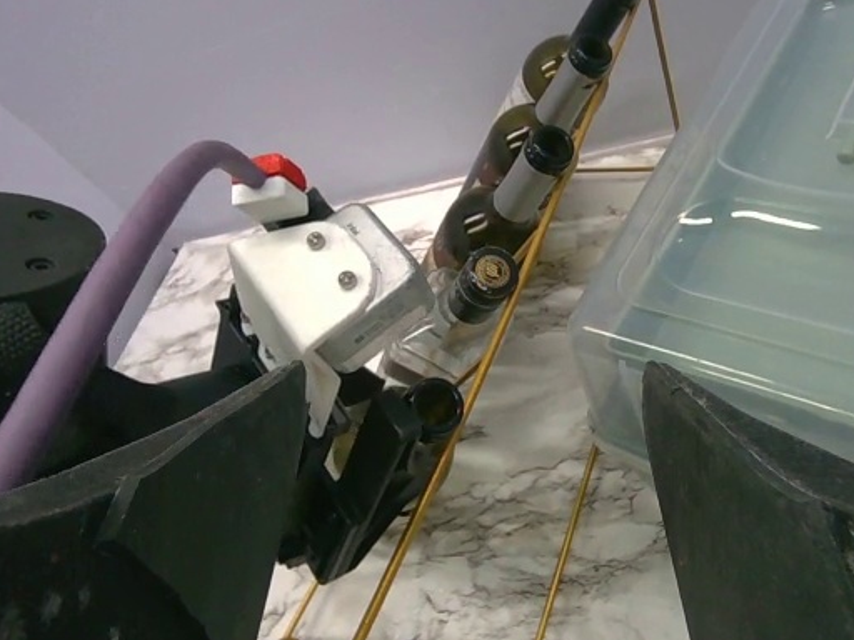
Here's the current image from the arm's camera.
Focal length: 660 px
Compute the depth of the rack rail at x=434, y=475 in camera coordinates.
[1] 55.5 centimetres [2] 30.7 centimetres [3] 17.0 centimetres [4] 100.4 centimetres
2
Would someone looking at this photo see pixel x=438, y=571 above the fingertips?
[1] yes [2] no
2
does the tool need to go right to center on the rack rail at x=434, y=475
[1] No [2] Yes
1
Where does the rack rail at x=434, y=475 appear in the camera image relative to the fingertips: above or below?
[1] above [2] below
2
